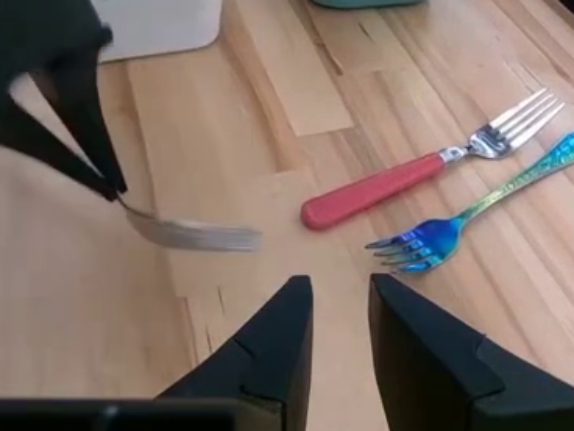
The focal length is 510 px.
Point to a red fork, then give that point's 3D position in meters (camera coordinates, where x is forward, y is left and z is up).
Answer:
[376,192], at (0.293, -0.052, 0.013)

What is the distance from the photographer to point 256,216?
28.6cm

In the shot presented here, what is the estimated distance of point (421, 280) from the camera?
0.883 feet

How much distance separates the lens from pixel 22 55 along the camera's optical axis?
0.14m

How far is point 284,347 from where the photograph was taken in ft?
0.23

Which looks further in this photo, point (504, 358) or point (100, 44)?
point (100, 44)

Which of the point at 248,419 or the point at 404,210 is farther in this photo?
the point at 404,210

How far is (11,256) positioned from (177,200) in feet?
0.29

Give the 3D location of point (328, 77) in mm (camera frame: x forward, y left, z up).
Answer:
(362, -30, 100)

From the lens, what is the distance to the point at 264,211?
0.29 m

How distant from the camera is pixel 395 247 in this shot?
277 millimetres

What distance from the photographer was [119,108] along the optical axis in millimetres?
327

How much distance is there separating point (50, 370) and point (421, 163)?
0.23 m

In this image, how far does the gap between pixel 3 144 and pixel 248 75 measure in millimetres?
196

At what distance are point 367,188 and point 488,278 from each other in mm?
83

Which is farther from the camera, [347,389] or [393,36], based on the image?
[393,36]

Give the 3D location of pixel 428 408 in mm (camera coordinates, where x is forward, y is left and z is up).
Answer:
(69, -19, -26)

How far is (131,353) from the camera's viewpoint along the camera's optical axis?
0.770 feet
